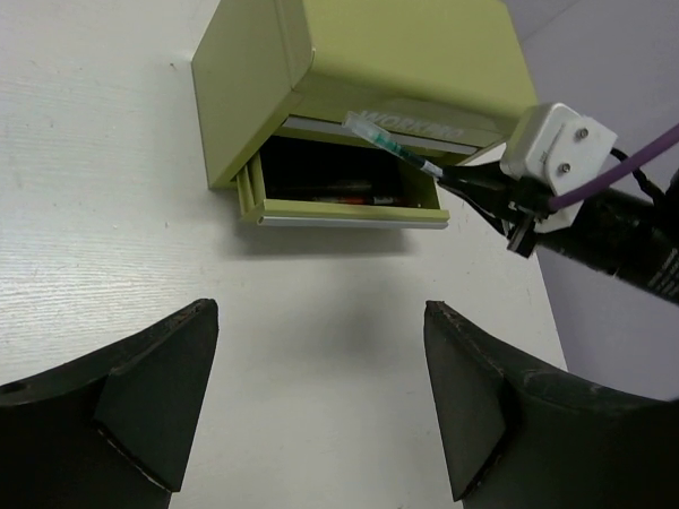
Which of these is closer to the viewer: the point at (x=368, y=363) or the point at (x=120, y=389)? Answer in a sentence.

Of the two, the point at (x=368, y=363) and the point at (x=120, y=389), the one nearest the camera is the point at (x=120, y=389).

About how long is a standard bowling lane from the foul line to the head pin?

About 18 metres (60 feet)

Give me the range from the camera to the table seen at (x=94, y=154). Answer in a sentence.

Looking through the camera, the table seen at (x=94, y=154) is about 0.394 m away.

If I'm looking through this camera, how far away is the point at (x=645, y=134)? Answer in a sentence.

The point at (x=645, y=134) lies at roughly 0.672 m from the camera.

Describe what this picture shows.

A small olive-green metal box with an open drawer sits on a pale surface, while a black robotic tool with a clear and green tip reaches in from the right and two dark gripper jaws show at the bottom.

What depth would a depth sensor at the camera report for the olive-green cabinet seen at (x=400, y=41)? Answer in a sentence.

From where the picture was taken, the olive-green cabinet seen at (x=400, y=41) is about 0.345 m away.

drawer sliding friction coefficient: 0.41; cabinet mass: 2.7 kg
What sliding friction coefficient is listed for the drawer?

The drawer's sliding friction coefficient is listed as 0.41.

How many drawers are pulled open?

Just one

